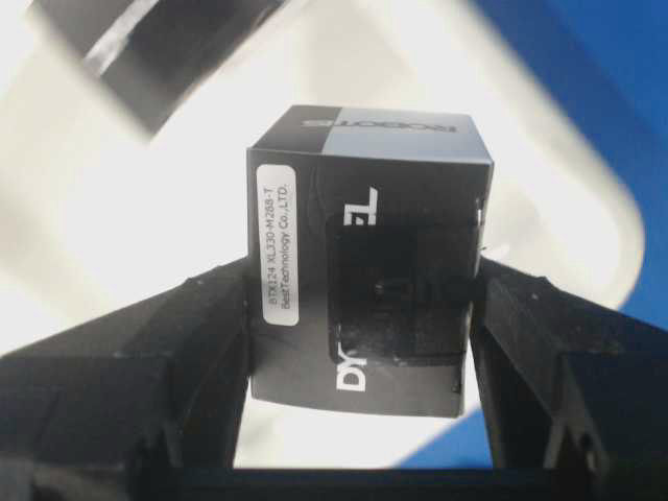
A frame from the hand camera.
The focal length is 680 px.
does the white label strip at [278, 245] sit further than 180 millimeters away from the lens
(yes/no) No.
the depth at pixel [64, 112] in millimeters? 253
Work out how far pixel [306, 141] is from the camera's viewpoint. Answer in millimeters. 131
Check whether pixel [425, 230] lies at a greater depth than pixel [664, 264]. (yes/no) No.
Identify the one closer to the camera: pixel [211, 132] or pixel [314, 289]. pixel [314, 289]
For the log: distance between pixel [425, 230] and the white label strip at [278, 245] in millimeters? 29
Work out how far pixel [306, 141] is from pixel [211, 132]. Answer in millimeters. 126
